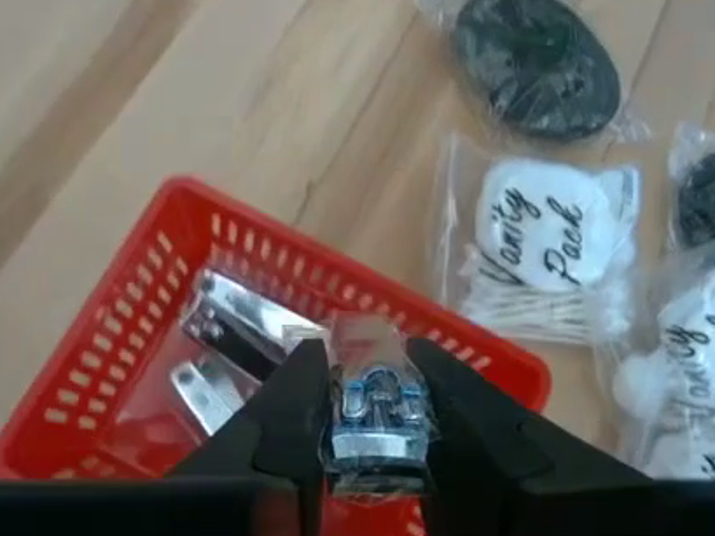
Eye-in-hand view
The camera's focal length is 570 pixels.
The distance from the camera to the surface at 516,28 comes out to 305 mm.
In the real scene, the small silvery clipper at 373,423 and the surface at 516,28 are separated by 282 mm, point to point.
Between the surface at 21,234 and the small silvery clipper at 373,423, the one lying at greater depth is the surface at 21,234.
The z-distance from the camera to the surface at 467,334 is 202 mm.
The 3D distance between the surface at 21,234 and the surface at 460,0 comes to 254 mm.
The surface at 539,110 has a depth from the camera of 291 mm.
When the surface at 460,0 and the surface at 465,460 are compared by camera distance, the farther is the surface at 460,0.
The estimated depth of the surface at 367,358 from the camera is 94 mm.
